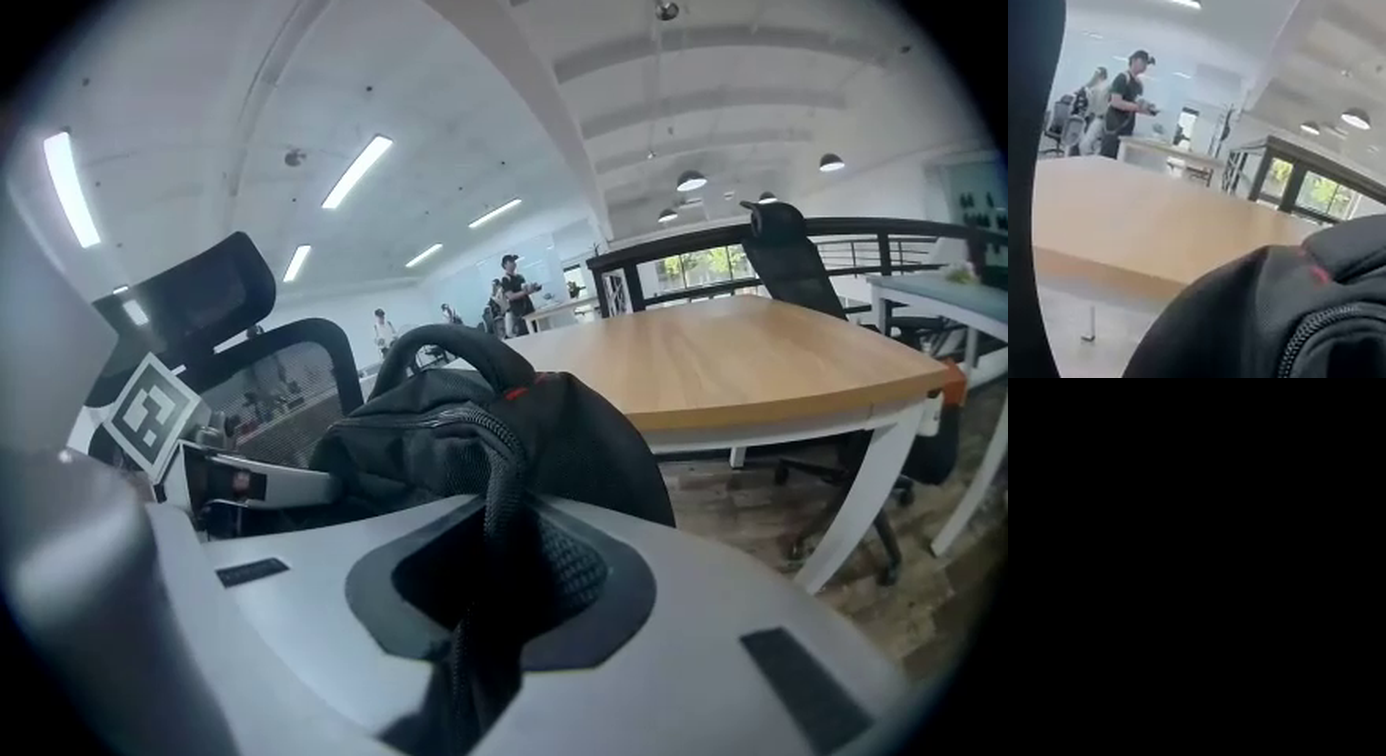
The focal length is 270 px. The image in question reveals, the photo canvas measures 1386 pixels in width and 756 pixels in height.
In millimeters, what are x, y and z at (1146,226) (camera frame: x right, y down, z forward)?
(-89, 63, 512)

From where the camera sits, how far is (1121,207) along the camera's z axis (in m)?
0.585

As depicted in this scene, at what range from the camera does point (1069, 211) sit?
50.7 cm

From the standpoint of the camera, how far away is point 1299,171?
3.648 feet

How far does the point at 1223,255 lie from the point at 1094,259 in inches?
7.81

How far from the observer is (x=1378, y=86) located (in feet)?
16.977

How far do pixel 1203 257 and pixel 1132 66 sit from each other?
128.60 inches

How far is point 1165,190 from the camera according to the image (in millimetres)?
849

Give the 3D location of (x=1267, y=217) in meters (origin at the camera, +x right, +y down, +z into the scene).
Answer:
(0.213, 0.082, 0.850)

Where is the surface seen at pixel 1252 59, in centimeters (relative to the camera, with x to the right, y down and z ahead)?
(92.4, -257.8, 552.3)

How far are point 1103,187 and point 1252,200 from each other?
2.046ft

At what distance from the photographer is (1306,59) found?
18.763ft

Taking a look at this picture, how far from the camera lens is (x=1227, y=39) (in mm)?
5412

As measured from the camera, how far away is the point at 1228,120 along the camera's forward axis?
5449mm

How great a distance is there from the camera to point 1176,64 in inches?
224.52

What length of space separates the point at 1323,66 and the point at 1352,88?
3.005ft
